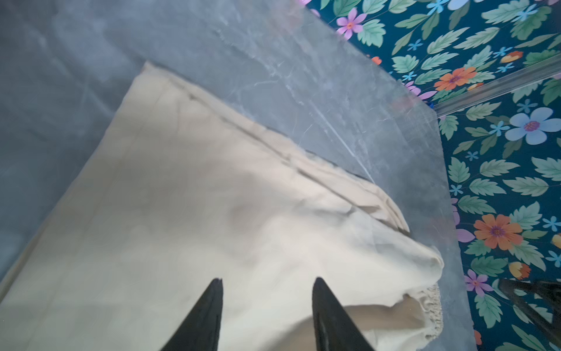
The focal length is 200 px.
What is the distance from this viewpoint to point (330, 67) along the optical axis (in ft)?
1.189

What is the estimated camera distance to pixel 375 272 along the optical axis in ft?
0.812

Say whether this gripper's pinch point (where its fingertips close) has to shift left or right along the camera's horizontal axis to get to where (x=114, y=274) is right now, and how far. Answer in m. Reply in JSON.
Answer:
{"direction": "left", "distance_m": 0.121}

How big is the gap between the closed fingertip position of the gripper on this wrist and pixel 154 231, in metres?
0.129

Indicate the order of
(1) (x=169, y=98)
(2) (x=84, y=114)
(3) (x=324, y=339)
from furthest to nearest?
(1) (x=169, y=98) → (2) (x=84, y=114) → (3) (x=324, y=339)

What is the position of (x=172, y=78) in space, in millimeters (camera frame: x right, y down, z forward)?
(-102, -97, 206)

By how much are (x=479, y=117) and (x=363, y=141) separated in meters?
0.510

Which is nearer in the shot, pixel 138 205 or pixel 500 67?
pixel 138 205

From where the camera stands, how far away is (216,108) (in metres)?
0.226

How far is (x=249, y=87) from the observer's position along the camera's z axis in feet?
0.841

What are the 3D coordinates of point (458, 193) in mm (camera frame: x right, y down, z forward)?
(591, 46, 609)

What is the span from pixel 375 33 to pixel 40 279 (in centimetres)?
61.5

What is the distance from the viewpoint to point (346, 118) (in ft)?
1.186

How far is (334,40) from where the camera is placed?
0.386 meters

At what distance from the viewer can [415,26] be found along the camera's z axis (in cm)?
41.8

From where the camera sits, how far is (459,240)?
59.3 centimetres

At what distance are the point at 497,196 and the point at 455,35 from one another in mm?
418

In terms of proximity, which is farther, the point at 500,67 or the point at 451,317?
the point at 500,67

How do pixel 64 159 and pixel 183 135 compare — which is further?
pixel 183 135

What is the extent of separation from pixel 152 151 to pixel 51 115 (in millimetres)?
71

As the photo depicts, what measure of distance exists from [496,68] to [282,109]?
0.652 m

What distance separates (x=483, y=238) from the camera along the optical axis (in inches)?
21.71

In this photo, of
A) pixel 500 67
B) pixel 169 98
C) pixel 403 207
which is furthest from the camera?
pixel 500 67

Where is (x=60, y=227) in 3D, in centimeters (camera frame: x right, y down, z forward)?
(-15.4, 3.4, 14.4)

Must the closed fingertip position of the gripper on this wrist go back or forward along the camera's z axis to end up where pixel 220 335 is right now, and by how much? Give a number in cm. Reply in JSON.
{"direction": "forward", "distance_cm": 9.1}

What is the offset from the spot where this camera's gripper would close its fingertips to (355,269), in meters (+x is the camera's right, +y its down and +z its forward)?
(0.106, 0.053, 0.143)

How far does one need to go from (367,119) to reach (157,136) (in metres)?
0.383
